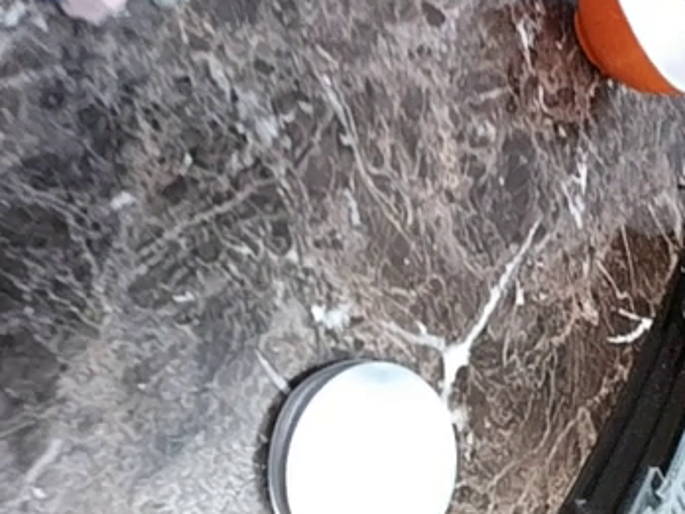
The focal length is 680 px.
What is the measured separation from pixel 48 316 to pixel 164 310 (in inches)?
1.63

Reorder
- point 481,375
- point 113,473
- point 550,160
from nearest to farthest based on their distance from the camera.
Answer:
1. point 113,473
2. point 481,375
3. point 550,160

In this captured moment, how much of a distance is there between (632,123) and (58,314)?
40.3 centimetres

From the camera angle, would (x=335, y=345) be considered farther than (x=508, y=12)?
No

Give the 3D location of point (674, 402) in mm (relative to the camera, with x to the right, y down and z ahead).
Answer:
(226, 100, 417)

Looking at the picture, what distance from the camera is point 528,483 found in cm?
32.1

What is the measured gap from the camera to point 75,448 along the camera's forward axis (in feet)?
0.668

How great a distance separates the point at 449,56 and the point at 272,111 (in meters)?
0.122

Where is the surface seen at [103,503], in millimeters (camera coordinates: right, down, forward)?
(-77, 83, 205)

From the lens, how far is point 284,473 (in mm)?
235

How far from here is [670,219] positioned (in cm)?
45.6

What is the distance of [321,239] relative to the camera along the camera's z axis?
274 mm

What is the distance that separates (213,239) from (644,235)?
311 millimetres

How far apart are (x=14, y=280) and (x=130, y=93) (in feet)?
0.271

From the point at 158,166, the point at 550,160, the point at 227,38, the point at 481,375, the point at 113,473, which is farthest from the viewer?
the point at 550,160

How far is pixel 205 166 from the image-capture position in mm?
250

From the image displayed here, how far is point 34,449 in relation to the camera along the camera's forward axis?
195 mm

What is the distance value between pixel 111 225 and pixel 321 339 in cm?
9.4

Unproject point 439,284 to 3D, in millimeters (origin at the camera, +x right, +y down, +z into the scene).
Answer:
(45, 13, 308)

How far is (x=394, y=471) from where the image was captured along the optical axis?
259 millimetres

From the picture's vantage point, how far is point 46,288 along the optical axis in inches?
8.16

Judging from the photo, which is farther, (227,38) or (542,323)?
(542,323)

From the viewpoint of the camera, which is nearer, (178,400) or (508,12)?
(178,400)
